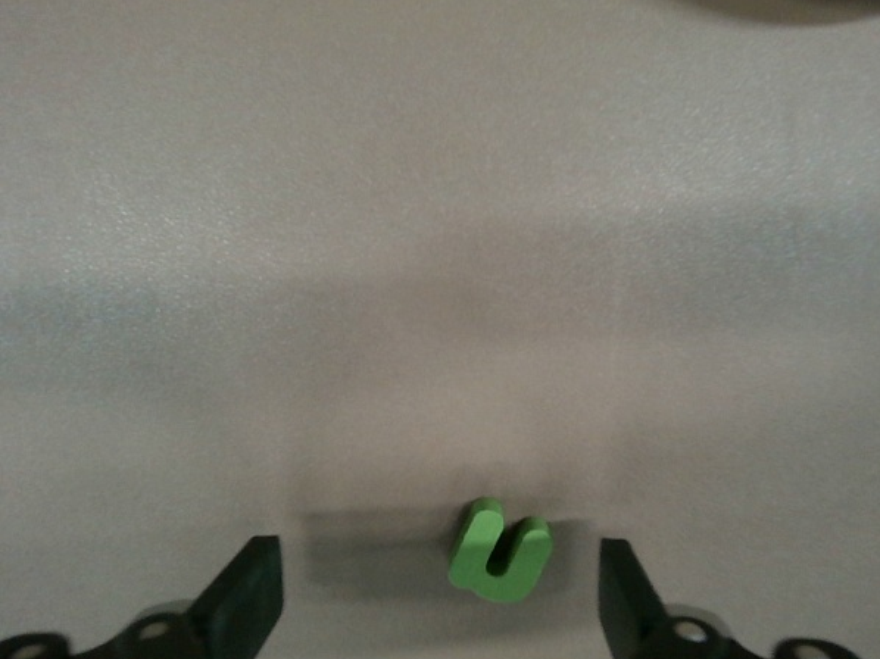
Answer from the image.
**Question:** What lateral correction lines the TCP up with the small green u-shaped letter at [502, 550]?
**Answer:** right by 1.8 cm

